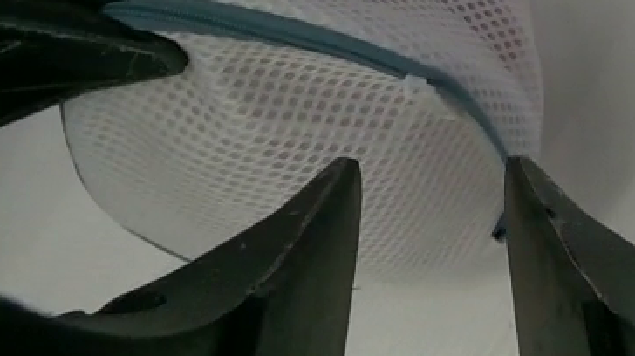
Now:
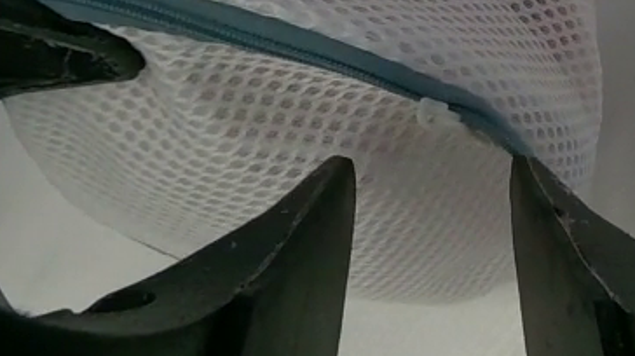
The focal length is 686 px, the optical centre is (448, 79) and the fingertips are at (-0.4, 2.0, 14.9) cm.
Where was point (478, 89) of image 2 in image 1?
[448, 69]
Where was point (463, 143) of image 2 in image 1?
[437, 117]
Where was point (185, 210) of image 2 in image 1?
[212, 187]
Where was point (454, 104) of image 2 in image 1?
[431, 79]
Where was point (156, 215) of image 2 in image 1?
[183, 198]
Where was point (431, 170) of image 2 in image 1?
[411, 141]
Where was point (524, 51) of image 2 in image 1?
[478, 49]
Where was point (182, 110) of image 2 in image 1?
[218, 96]
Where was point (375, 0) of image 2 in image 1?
[367, 7]
